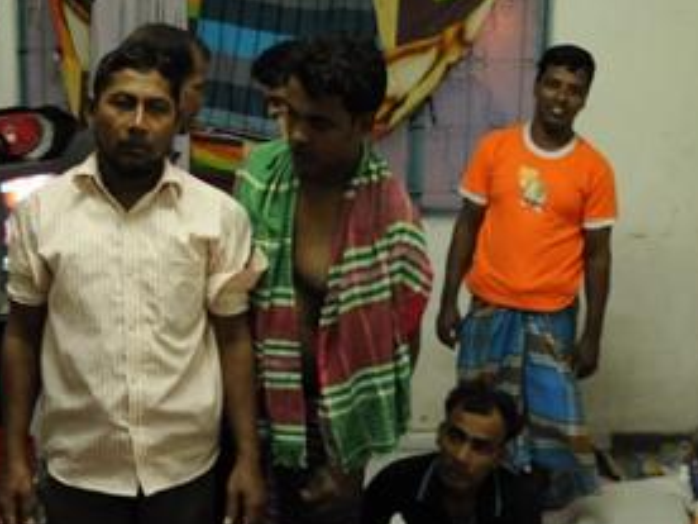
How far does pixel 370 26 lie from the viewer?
4253mm

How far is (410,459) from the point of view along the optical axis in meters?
2.60

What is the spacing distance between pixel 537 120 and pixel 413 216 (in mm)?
1429

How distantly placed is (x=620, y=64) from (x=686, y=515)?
1.88 metres

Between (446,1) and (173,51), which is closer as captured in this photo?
(173,51)

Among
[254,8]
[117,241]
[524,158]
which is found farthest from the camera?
[254,8]

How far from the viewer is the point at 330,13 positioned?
167 inches

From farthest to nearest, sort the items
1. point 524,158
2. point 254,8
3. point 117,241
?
point 254,8
point 524,158
point 117,241

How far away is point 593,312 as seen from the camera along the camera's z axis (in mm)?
3436

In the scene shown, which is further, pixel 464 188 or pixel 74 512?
pixel 464 188

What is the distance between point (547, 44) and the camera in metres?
4.34

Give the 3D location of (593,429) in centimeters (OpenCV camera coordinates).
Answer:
(107, 74, 446)

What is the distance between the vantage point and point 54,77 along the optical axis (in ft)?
14.6

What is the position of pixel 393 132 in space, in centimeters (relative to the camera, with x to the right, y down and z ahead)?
(19, -55, 442)

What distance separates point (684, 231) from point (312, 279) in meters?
2.73

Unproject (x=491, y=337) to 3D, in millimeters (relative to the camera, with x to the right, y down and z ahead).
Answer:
(479, 256, 3424)

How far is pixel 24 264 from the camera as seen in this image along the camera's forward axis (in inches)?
75.0

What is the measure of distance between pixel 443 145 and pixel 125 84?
2.69 metres

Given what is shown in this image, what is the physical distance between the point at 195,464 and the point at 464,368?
1650 mm

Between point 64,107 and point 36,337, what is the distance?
2701mm

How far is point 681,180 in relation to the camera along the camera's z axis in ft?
14.2

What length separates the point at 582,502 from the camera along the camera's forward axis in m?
3.68

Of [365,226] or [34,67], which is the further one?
[34,67]
